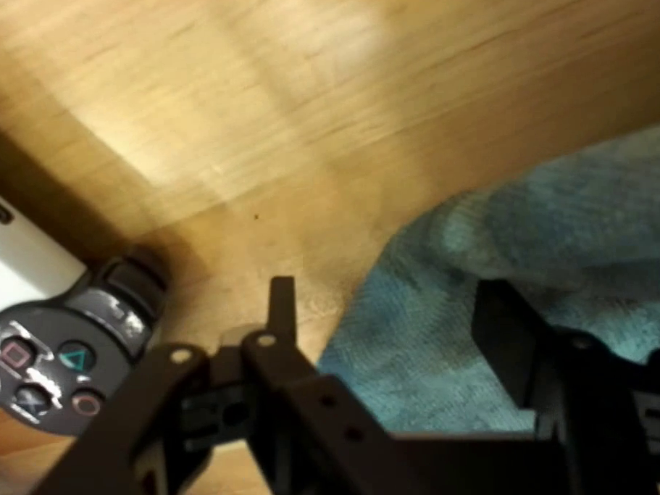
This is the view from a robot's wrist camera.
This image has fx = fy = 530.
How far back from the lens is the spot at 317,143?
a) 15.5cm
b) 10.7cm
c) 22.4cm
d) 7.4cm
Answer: a
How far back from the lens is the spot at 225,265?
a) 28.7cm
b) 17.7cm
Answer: b
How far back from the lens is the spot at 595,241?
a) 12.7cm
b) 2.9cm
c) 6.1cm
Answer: a
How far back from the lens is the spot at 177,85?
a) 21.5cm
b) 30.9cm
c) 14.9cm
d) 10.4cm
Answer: c
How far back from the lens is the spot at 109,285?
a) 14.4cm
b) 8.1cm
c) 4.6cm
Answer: a
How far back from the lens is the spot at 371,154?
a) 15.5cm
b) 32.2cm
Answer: a
